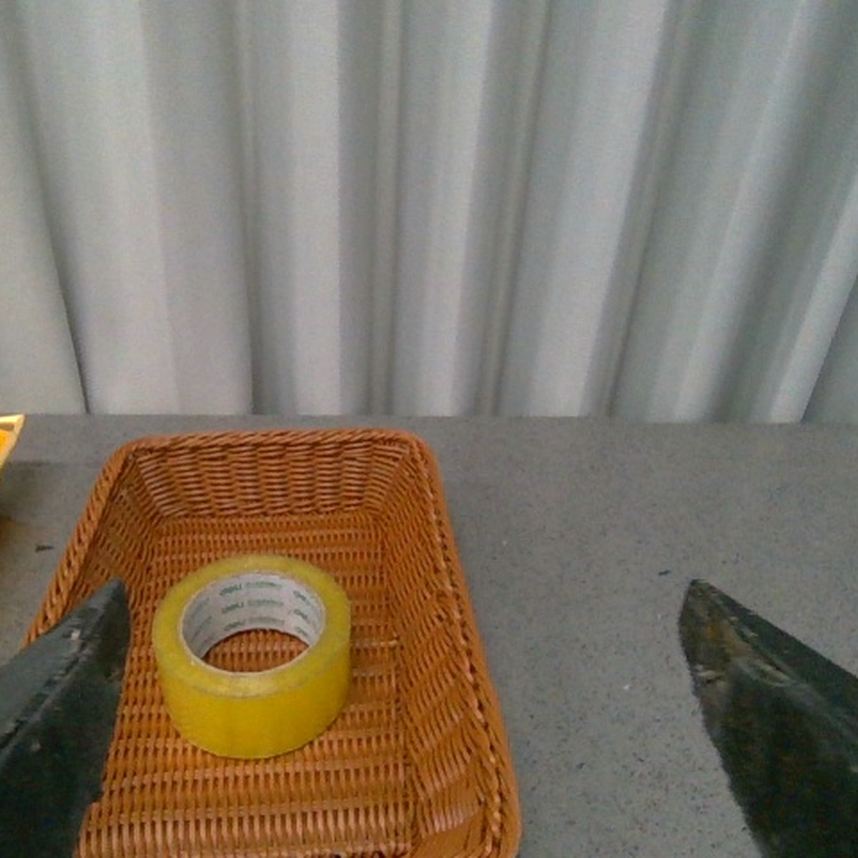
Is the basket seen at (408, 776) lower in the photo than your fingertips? yes
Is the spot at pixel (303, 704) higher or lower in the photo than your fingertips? lower
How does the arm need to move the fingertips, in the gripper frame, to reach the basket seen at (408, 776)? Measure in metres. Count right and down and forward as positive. (0.031, 0.265, 0.154)
